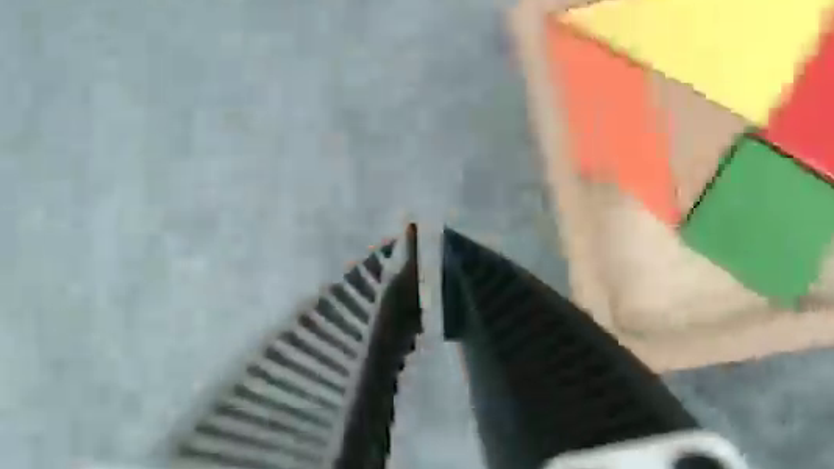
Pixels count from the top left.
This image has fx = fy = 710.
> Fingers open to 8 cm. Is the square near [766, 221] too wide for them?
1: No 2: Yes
1
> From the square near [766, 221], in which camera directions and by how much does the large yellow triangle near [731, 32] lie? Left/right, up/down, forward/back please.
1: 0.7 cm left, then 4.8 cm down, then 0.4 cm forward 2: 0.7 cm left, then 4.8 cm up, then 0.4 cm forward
2
